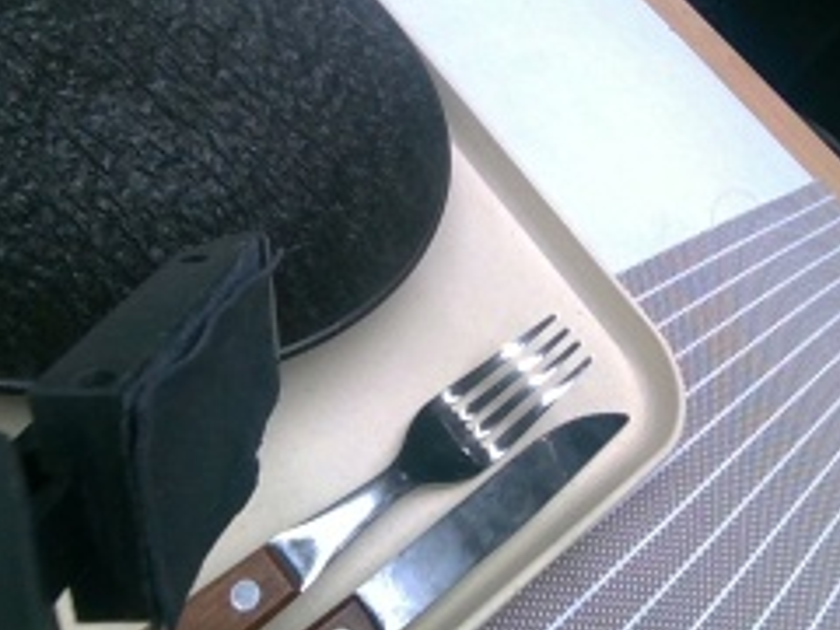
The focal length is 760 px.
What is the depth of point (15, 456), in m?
0.06
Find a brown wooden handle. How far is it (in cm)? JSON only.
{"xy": [236, 603], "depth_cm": 15.3}
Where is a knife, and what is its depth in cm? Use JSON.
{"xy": [488, 516], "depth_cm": 19.7}
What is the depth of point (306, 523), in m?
0.17
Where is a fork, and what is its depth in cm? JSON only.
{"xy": [467, 425], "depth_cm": 21.3}
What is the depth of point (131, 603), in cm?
6.5
